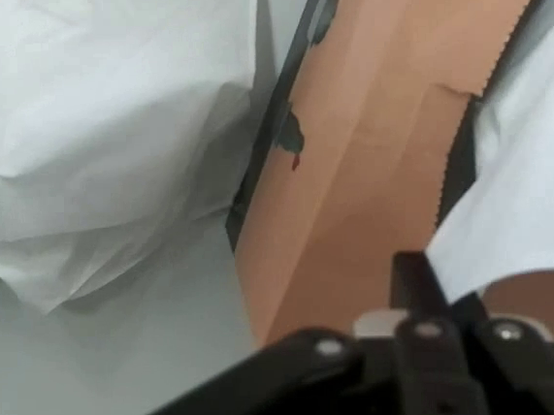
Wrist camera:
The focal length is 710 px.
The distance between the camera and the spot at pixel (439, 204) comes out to 20cm.
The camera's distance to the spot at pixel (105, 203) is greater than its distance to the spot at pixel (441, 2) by 12cm.
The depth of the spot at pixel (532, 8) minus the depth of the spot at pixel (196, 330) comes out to -20cm.
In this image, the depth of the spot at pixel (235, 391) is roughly 11cm.
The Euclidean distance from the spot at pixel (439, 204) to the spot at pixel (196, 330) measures 21cm.
